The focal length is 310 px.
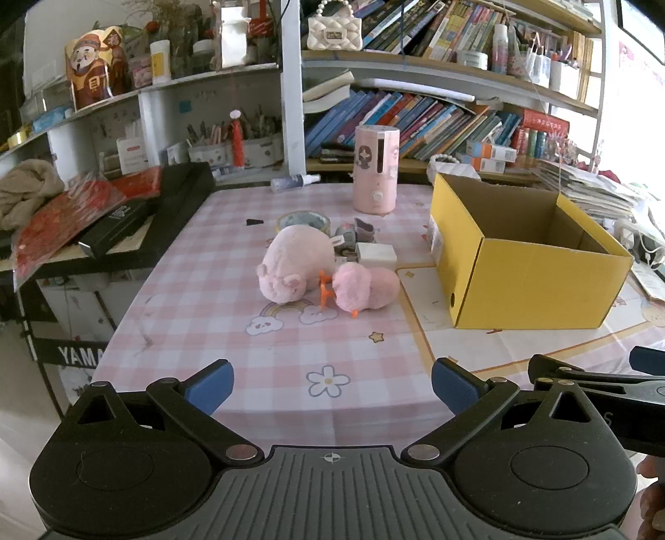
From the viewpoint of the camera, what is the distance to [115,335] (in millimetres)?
321

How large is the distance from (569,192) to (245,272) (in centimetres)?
75.1

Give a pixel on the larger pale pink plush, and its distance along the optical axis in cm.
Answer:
(294, 266), 34.0 cm

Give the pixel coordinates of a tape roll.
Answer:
[303, 222]

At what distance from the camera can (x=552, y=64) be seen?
1.713ft

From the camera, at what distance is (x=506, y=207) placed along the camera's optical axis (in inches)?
17.43

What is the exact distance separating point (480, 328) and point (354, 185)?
36.8cm

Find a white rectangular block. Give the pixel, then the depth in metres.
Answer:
[377,253], 0.414 metres

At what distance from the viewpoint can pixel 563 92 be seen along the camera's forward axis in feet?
1.84

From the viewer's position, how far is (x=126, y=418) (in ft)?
0.21

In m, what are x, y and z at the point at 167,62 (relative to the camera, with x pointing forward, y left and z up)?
(0.565, 0.433, 0.584)

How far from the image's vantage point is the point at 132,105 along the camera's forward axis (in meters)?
0.77

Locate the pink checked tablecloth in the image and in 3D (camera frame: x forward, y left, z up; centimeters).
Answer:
(200, 291), at (39.3, 18.1, -0.6)

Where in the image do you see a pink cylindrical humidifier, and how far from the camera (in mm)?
[377,169], 523 mm

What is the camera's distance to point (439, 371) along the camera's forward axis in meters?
0.12

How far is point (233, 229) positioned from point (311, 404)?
37.9 centimetres

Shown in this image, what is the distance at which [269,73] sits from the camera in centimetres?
77.8

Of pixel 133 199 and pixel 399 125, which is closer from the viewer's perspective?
pixel 133 199

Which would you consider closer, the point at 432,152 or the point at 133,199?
the point at 133,199

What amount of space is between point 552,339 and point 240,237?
19.55 inches

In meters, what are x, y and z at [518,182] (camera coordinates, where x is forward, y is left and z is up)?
(0.766, -0.546, 0.308)

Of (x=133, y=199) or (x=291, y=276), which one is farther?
(x=133, y=199)
